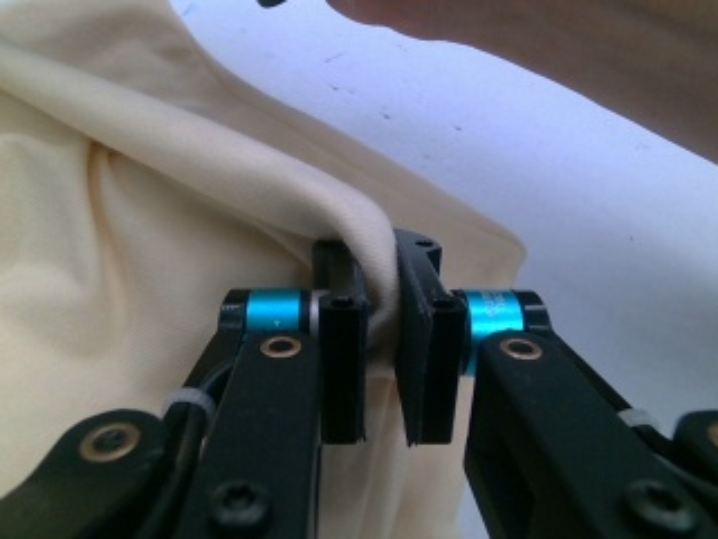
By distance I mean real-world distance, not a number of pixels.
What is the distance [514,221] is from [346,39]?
12.7 centimetres

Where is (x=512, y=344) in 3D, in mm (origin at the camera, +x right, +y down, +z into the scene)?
(23, 11, 76)

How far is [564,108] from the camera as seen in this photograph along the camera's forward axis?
25.4 cm

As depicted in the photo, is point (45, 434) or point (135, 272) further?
point (135, 272)

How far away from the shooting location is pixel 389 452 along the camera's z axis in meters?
0.105

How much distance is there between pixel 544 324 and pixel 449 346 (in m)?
0.017

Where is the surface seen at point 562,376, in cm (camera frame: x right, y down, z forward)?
(2.8, 1.5, 6.8)

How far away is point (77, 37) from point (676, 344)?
25.2cm

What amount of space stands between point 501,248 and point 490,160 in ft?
0.164

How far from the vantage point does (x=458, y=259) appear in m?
0.179

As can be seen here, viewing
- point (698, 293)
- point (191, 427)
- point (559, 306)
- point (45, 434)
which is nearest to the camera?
point (191, 427)

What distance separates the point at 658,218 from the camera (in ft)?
0.722

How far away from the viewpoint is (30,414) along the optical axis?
99 mm

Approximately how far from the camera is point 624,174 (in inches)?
9.20

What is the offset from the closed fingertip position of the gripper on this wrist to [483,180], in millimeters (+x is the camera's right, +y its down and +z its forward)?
(49, -39, 96)

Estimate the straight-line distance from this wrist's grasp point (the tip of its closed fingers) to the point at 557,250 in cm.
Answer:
11.1

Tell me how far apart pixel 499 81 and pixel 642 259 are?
0.114m

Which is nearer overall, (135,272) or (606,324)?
(135,272)

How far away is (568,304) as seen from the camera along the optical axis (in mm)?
180

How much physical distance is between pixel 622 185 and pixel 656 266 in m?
0.045

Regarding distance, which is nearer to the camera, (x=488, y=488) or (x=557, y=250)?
(x=488, y=488)

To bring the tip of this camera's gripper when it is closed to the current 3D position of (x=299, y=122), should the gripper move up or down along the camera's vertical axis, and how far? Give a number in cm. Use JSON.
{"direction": "up", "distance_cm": 6.0}

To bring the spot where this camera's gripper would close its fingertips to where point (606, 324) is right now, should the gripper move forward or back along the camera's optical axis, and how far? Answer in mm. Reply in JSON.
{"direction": "forward", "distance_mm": 67}

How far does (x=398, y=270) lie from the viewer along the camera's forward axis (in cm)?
10.1

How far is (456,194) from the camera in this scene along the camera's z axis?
0.199 m

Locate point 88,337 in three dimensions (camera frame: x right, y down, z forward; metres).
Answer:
(-0.067, 0.017, 0.116)

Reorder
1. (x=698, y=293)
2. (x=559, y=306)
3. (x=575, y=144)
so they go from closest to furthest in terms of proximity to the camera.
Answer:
(x=559, y=306)
(x=698, y=293)
(x=575, y=144)
